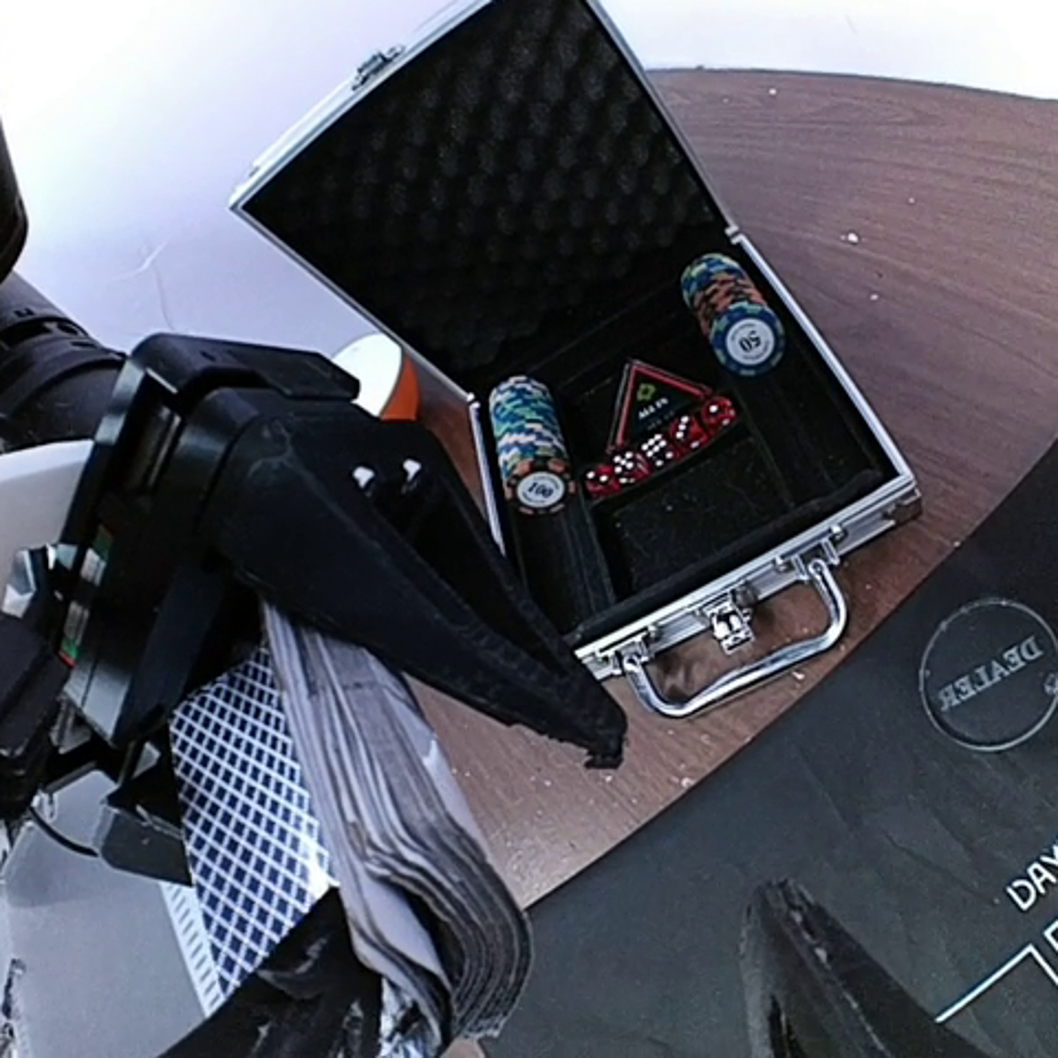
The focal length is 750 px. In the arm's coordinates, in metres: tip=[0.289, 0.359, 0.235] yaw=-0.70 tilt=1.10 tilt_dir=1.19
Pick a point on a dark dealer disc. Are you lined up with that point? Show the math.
Dark dealer disc: pixel (992, 662)
Where the gripper would land if lowered vertically: (561, 926)
Error right in the image: about 0.073 m
Error up in the image: about 0.093 m
Image right, in the arm's axes = (cos(yaw), sin(yaw)) = (cos(-0.70), sin(-0.70)) = (0.765, -0.644)
Image up, in the arm's axes = (-sin(yaw), cos(yaw)) = (0.644, 0.765)
Move = error right * image right + error up * image up = 0.073 * (0.765, -0.644) + 0.093 * (0.644, 0.765) = (0.116, 0.024) m
Target = tip + move = (0.289, 0.359) + (0.116, 0.024) = (0.405, 0.383) m
Distance to move = sqrt(0.116^2 + 0.024^2) = 0.118 m
Lined up (within 0.02 m)? 0.118 >= 0.02, so no
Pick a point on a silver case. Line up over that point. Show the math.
Silver case: pixel (719, 607)
Where the gripper would land if lowered vertically: (561, 926)
Error right in the image: about -0.035 m, after correcting for the viewing angle (in raw pixels, the point is right of the landing spot)
Error up in the image: about 0.146 m
Image right, in the arm's axes = (cos(yaw), sin(yaw)) = (cos(-0.70), sin(-0.70)) = (0.765, -0.644)
Image up, in the arm's axes = (-sin(yaw), cos(yaw)) = (0.644, 0.765)
Move = error right * image right + error up * image up = -0.035 * (0.765, -0.644) + 0.146 * (0.644, 0.765) = (0.067, 0.134) m
Target = tip + move = (0.289, 0.359) + (0.067, 0.134) = (0.356, 0.493) m
Distance to move = sqrt(0.067^2 + 0.134^2) = 0.150 m
Lined up to begin with (within 0.02 m)? 0.150 >= 0.02, so no
